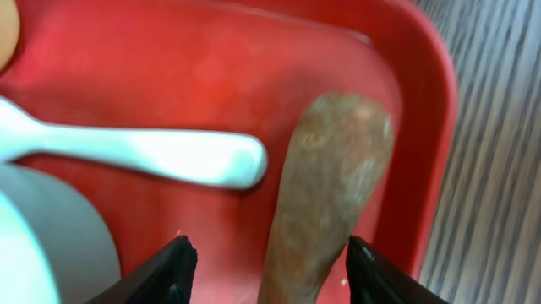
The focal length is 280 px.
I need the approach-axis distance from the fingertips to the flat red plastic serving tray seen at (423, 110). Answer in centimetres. 3.2 centimetres.
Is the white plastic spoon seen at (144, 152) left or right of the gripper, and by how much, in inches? Left: 2.1 inches.
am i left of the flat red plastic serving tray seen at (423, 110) Yes.
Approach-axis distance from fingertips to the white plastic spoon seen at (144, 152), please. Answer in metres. 0.036 metres.
